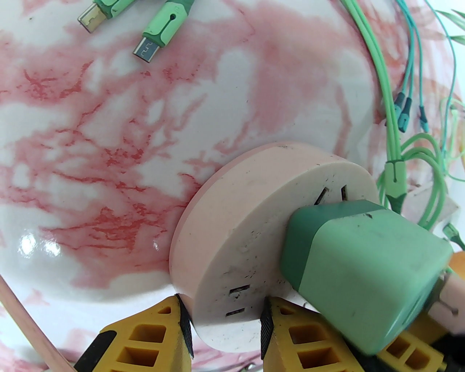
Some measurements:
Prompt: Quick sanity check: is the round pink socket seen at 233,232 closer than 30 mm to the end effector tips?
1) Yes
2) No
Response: 2) No

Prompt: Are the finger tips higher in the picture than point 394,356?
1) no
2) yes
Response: 2) yes

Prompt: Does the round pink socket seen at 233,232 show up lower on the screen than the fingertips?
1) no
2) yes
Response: 1) no

